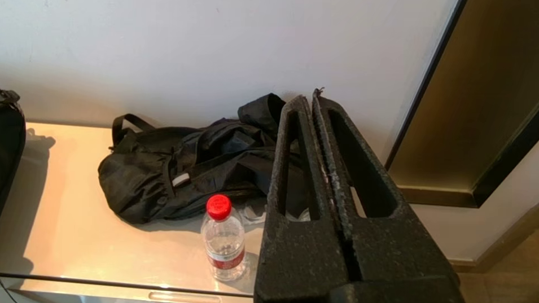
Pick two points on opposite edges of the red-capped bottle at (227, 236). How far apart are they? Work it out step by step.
Real size ≈ 5.7 cm
Edge pixels: (204, 242), (244, 232)
Size in pixels = sqrt((244 - 204)^2 + (242 - 232)^2) = 41 px
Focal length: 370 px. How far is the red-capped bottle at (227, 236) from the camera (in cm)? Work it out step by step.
Distance from the camera = focal length * real size / size in pixels = 370 * 5.7 / 41 = 51.4 cm
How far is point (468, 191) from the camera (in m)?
1.03
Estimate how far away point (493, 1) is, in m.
0.56
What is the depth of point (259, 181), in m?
0.61
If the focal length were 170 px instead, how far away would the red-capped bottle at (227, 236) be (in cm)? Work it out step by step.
Distance from the camera = focal length * real size / size in pixels = 170 * 5.7 / 41 = 23.6 cm
